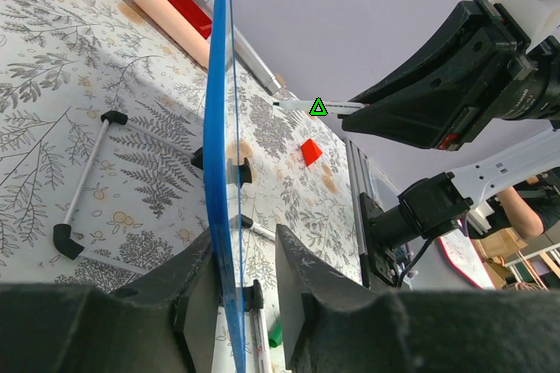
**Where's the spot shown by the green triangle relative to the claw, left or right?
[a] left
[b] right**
b

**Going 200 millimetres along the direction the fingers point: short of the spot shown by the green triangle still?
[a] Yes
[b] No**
b

